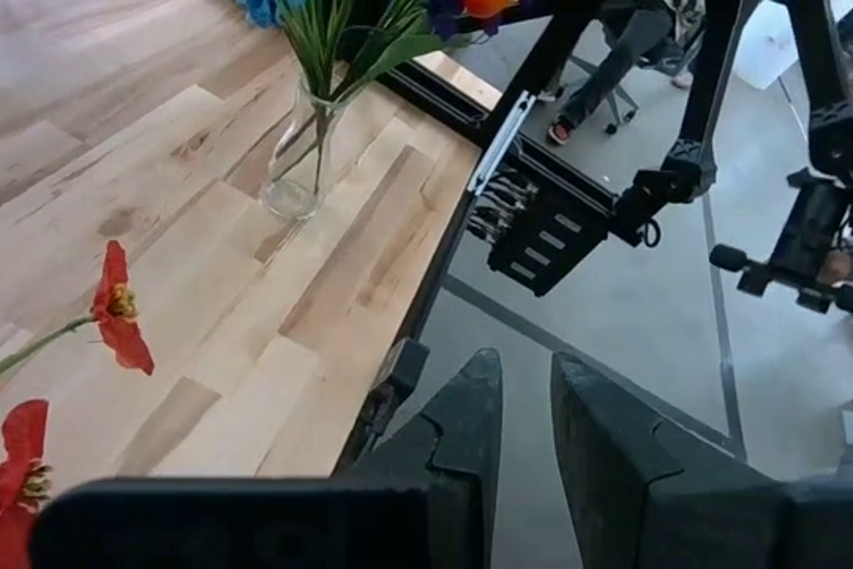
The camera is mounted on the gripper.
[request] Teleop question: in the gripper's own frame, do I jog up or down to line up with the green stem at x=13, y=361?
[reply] down
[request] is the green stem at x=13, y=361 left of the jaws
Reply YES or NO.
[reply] YES
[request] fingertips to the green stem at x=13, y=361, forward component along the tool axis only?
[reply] 20.1 centimetres
